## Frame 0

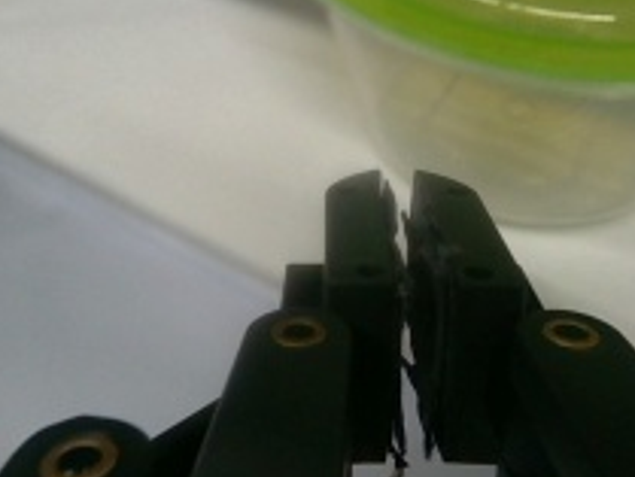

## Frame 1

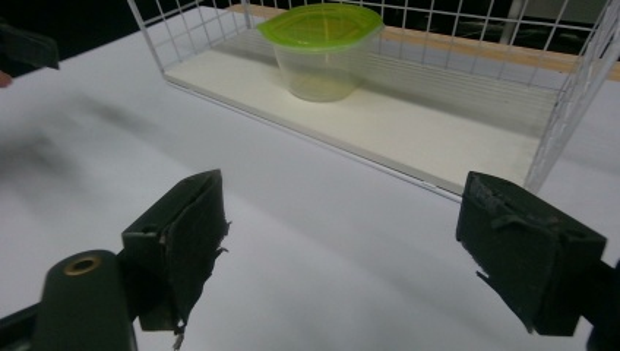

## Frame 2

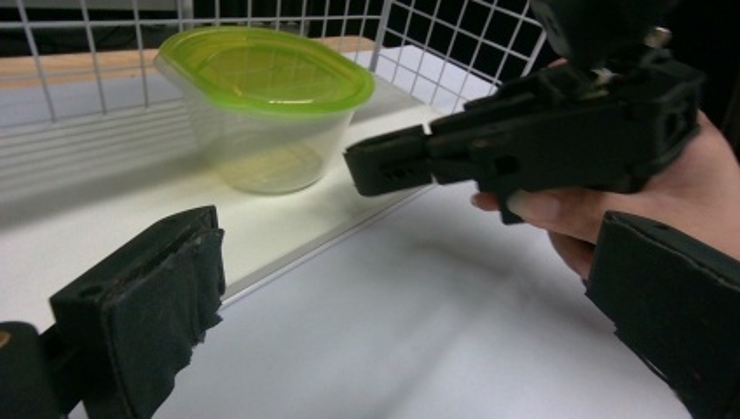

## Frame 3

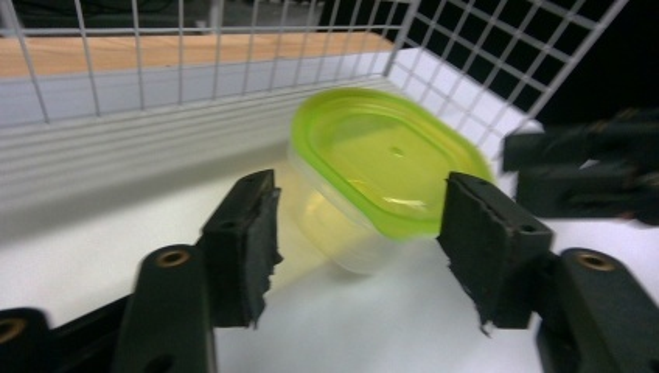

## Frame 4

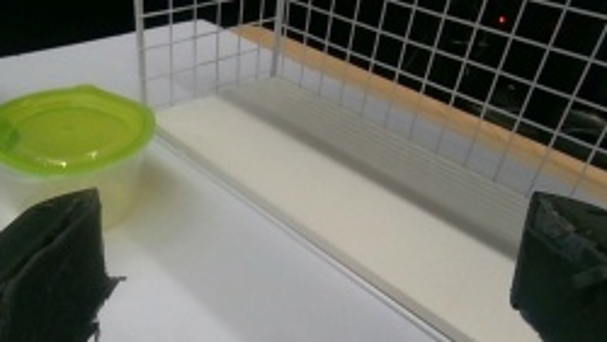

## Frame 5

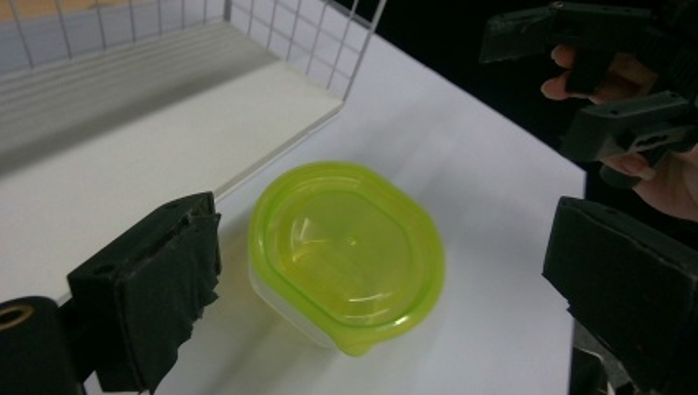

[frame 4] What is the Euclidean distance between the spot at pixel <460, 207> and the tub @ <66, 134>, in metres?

0.274 m

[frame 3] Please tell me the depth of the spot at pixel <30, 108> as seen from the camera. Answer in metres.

The spot at pixel <30, 108> sits about 0.195 m away.

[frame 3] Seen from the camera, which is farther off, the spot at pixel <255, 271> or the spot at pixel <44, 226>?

Farther: the spot at pixel <44, 226>

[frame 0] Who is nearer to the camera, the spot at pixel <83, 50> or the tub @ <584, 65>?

The nearer one is the tub @ <584, 65>.

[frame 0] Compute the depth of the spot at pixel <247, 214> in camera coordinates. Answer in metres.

I'd estimate 0.156 m.

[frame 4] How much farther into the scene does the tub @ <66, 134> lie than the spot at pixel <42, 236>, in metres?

Estimated 0.270 m.

